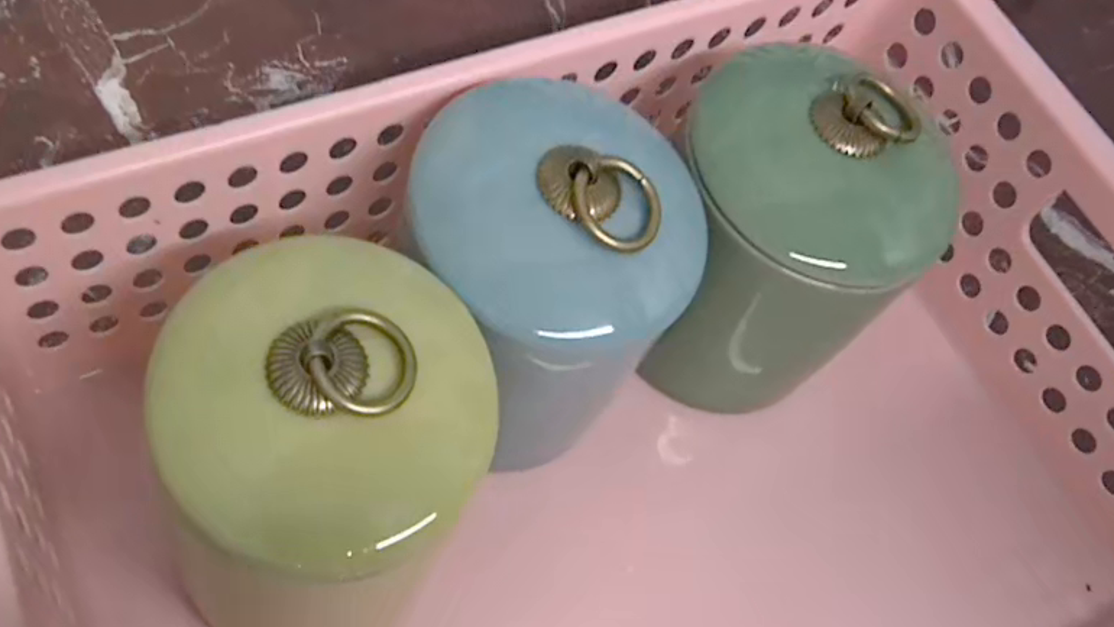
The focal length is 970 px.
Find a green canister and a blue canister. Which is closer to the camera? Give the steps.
Green canister: pixel (323, 407), depth ≈ 20.4 cm
Blue canister: pixel (554, 215), depth ≈ 23.9 cm
Compare the depths: 20.4 < 23.9
Closer to the camera: green canister
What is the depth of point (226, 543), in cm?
19.9
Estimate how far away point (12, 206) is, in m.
0.235
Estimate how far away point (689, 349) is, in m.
0.305
